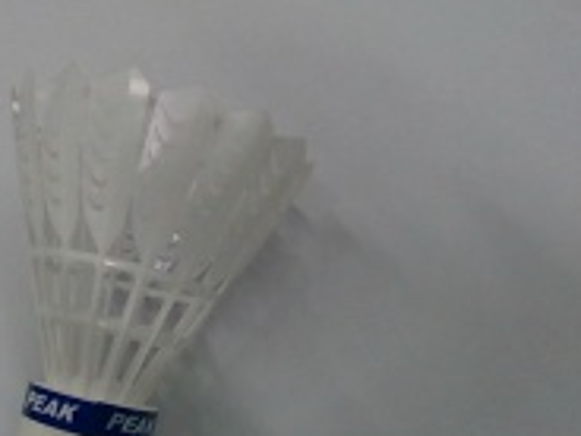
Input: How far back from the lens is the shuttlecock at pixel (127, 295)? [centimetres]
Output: ~12.6 centimetres
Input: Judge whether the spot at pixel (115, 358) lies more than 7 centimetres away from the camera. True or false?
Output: true
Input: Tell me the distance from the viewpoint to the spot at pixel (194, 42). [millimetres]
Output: ~195 millimetres
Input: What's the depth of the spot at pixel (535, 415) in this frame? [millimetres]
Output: ~148 millimetres
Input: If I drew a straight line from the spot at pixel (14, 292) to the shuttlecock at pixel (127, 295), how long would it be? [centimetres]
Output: ~5.0 centimetres
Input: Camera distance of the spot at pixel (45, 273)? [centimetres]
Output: ~12.8 centimetres
